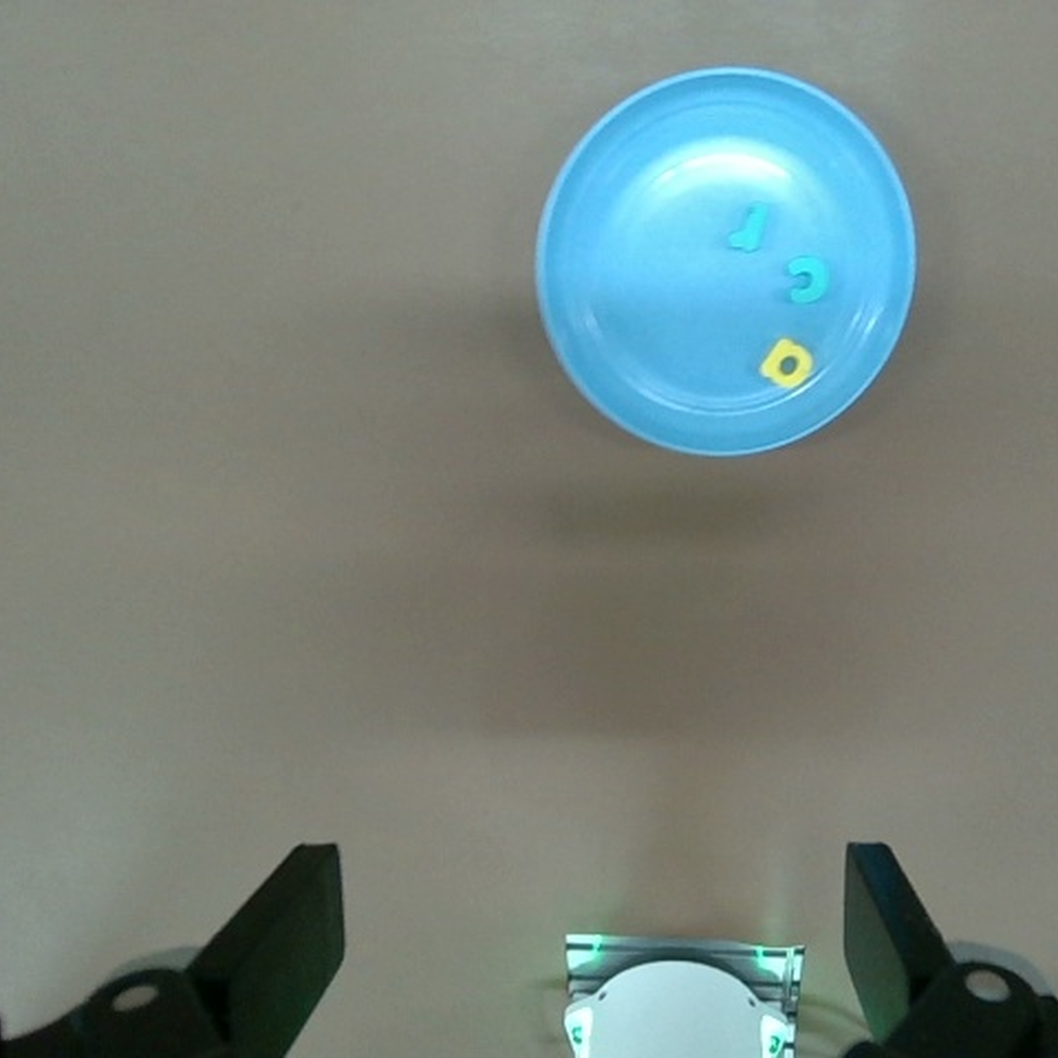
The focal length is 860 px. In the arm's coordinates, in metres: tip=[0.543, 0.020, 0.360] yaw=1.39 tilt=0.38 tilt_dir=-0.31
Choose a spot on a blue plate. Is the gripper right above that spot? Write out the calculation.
Blue plate: at (644, 287)
Going straight down, the gripper lands at: (661, 364)
Offset right in the picture ≈ -0.010 m
Offset up in the picture ≈ 0.043 m
Picture right, in the arm's axes = (cos(yaw), sin(yaw)) = (cos(1.39), sin(1.39)) = (0.180, 0.984)
Picture up, in the arm's axes = (-sin(yaw), cos(yaw)) = (-0.984, 0.180)
Move = offset right × picture right + offset up × picture up = -0.010 × (0.180, 0.984) + 0.043 × (-0.984, 0.180) = (-0.044, -0.002) m
New position = tip + move = (0.543, 0.020) + (-0.044, -0.002) = (0.499, 0.018) m
Distance to move = √((-0.044)² + (-0.002)²) = 0.044 m
Lined up (within 0.02 m)? 0.044 ≥ 0.02, so no
